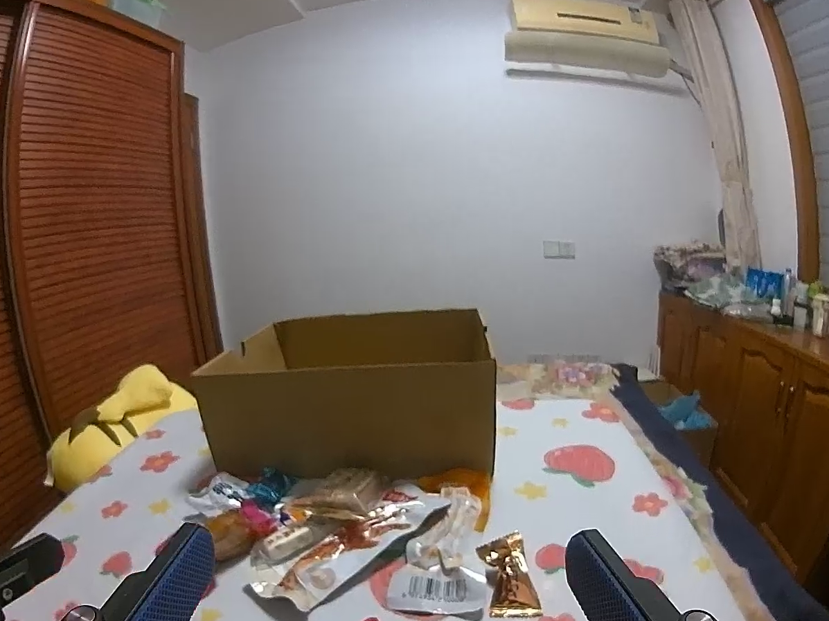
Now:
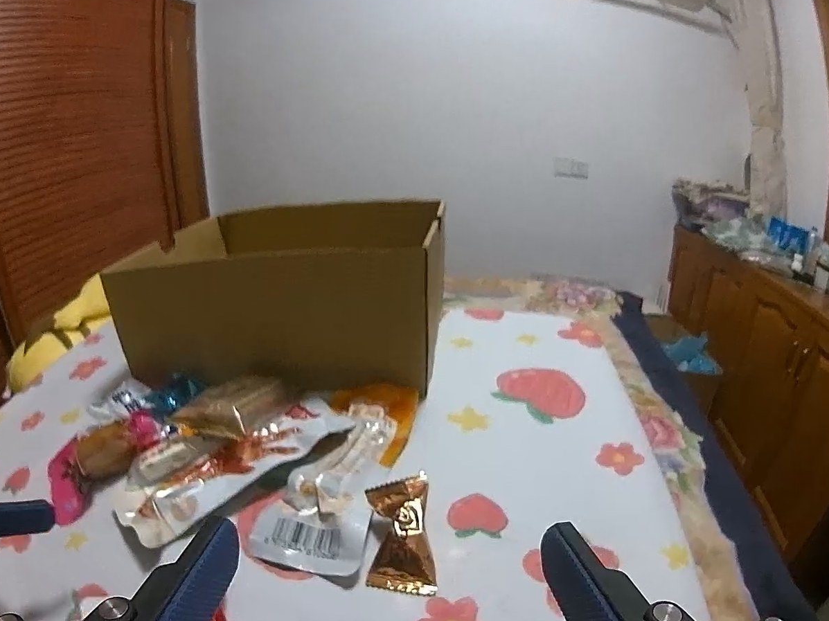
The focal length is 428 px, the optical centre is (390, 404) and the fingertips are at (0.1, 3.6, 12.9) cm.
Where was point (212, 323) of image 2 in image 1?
[309, 424]
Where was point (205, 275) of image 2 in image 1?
[296, 383]
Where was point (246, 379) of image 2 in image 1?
[346, 471]
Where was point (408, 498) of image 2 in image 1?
[511, 550]
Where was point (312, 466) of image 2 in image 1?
[423, 536]
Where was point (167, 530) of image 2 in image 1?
[311, 597]
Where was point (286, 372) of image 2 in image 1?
[375, 464]
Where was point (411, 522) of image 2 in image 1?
[518, 565]
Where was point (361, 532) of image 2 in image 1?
[480, 579]
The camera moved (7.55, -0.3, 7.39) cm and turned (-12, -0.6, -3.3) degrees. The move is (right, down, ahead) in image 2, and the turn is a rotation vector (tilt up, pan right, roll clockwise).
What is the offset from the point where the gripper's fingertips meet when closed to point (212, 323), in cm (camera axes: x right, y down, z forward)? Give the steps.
In image 1: (309, 424)
Lens distortion: too large to triangulate
Depth by eye ≈ 32.9 cm
Right of the camera ≈ -14.7 cm
Down from the camera ≈ -6.7 cm
From the fingertips = (right, down, depth) − fingertips = (-14.7, -6.7, 32.9) − (0.1, 3.6, 12.9) = (-14.8, -10.3, 20.0) cm
Between the fingers? no
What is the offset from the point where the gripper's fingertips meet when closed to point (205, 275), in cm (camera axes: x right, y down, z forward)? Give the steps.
In image 1: (296, 383)
Lens distortion: too large to triangulate
Depth by eye ≈ 30.2 cm
Right of the camera ≈ -14.5 cm
Down from the camera ≈ -10.2 cm
From the fingertips = (right, down, depth) − fingertips = (-14.5, -10.2, 30.2) − (0.1, 3.6, 12.9) = (-14.6, -13.8, 17.3) cm
Between the fingers? no
